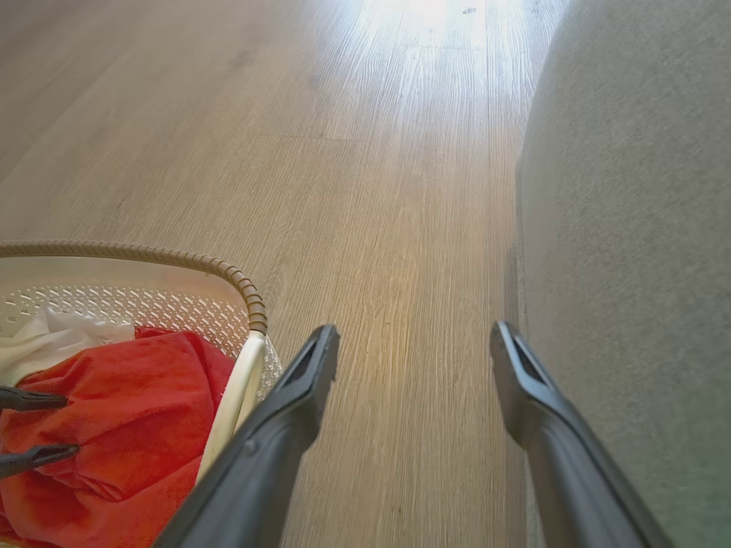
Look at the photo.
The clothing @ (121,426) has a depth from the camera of 29.9 cm.
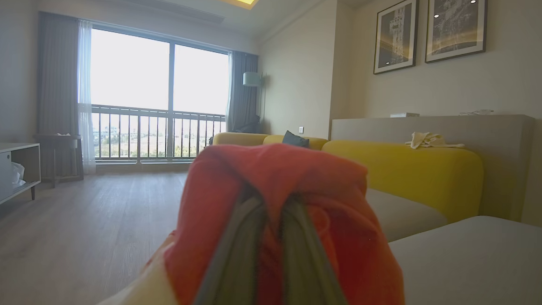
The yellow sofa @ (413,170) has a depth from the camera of 128.3 cm.
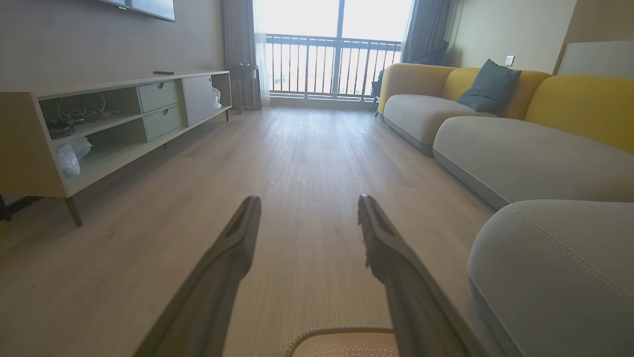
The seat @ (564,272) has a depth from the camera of 42.1 cm.
